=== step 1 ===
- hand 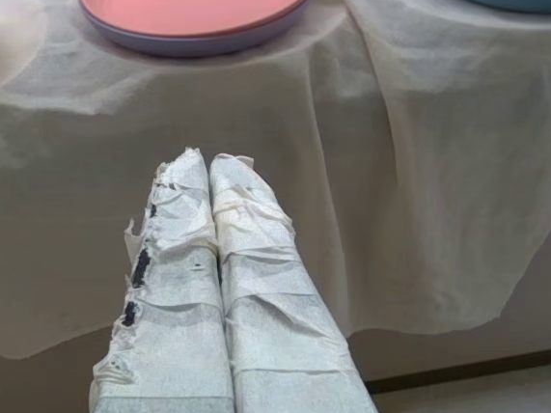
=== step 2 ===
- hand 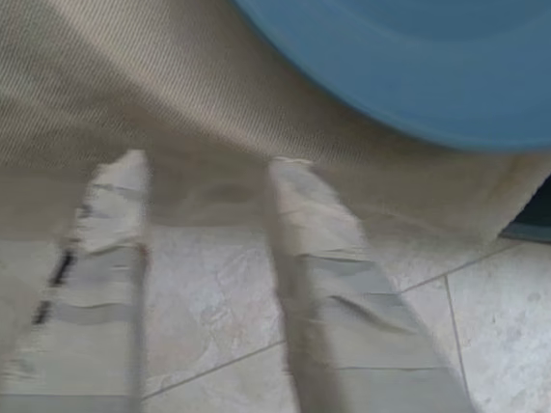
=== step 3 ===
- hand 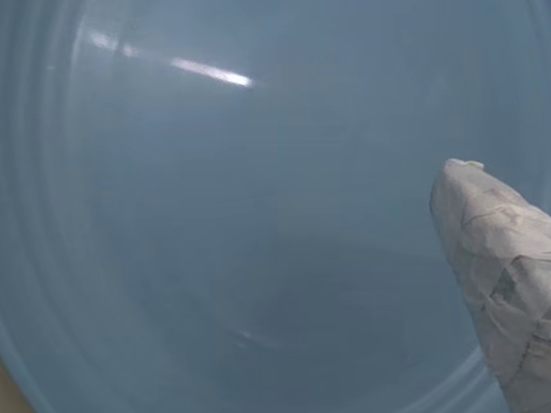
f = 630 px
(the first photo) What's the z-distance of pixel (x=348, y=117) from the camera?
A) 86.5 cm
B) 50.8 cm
B)

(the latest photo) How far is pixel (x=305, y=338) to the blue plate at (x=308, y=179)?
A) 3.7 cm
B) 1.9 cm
A)

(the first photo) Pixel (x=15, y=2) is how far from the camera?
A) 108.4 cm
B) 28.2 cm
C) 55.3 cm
C)

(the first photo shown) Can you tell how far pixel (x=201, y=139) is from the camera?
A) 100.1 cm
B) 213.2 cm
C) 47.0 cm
C)

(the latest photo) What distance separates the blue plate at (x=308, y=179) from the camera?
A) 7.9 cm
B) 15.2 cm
B)

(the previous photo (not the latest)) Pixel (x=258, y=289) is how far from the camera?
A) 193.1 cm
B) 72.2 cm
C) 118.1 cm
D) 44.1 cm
B)

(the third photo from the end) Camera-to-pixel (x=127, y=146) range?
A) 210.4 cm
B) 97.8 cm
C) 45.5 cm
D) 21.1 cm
C)

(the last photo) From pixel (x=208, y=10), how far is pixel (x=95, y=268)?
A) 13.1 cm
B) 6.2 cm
B)

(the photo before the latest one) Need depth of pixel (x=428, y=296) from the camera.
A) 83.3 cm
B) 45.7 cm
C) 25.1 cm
A)

